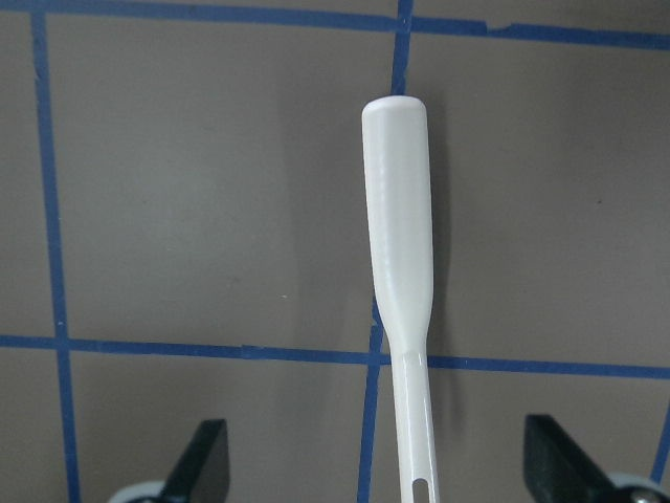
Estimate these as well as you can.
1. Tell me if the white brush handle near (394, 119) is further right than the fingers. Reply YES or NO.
YES.
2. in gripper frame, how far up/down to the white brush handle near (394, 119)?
12.3 centimeters up.
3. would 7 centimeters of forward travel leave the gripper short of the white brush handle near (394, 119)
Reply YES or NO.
YES.
